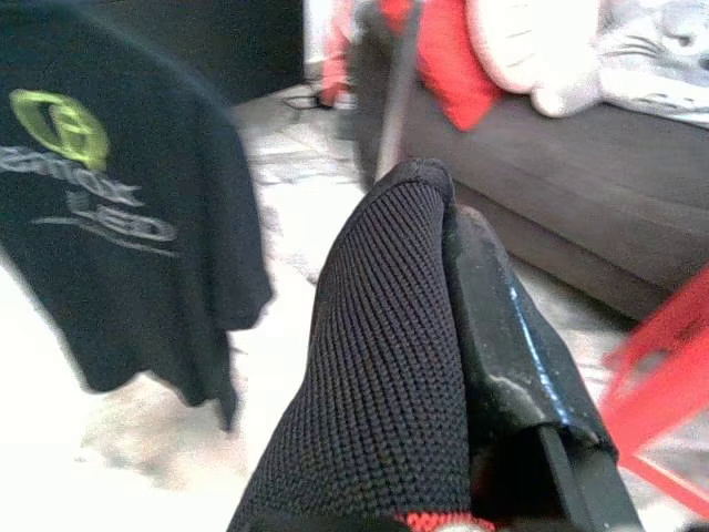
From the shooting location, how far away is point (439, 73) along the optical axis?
3.149ft

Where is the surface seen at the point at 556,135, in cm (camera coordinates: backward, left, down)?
(-91.9, -41.1, -25.2)

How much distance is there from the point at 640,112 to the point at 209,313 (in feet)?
3.08

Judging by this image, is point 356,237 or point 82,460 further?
point 82,460

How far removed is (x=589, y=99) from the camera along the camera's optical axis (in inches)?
36.17

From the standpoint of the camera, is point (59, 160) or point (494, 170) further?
point (494, 170)

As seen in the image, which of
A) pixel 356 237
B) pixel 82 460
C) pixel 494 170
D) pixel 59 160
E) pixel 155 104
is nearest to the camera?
pixel 356 237

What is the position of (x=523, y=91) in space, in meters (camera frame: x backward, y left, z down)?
(-0.938, -0.349, -0.350)

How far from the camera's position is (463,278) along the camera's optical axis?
0.222 feet

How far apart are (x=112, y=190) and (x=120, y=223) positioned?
45 millimetres

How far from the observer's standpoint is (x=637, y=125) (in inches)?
35.42

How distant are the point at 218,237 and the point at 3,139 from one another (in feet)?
0.68

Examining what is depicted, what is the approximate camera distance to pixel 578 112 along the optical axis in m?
0.93

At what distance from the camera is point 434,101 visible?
1034 mm

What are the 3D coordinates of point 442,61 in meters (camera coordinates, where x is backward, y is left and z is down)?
(-0.947, -0.181, -0.417)

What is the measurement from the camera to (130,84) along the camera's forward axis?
1.060 feet

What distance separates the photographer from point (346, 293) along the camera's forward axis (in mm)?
66

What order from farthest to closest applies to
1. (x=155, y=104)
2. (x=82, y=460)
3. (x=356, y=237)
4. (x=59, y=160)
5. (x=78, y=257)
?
(x=82, y=460) > (x=78, y=257) > (x=59, y=160) > (x=155, y=104) > (x=356, y=237)

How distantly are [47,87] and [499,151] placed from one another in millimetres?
849

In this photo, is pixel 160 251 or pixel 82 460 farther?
pixel 82 460

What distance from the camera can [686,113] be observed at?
34.89 inches

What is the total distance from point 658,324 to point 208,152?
2.973ft

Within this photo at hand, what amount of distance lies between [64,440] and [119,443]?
101mm
